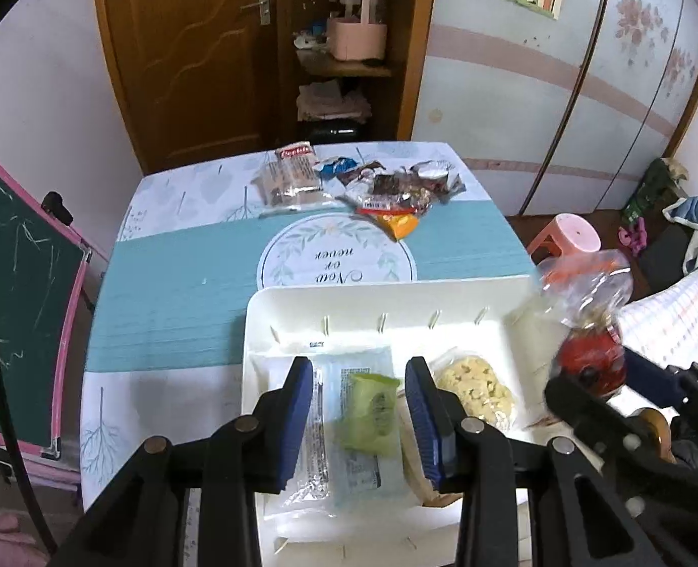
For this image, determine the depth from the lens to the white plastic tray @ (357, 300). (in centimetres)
Close to 29.4 centimetres.
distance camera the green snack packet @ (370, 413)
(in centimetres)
23.5 centimetres, roughly.
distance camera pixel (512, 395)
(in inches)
Around 10.8 inches.
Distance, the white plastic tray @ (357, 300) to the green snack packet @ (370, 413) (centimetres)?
I'd say 10.8 centimetres.
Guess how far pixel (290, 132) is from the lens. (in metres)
It's about 1.480 metres away.
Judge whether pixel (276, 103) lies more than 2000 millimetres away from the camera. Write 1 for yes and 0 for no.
0
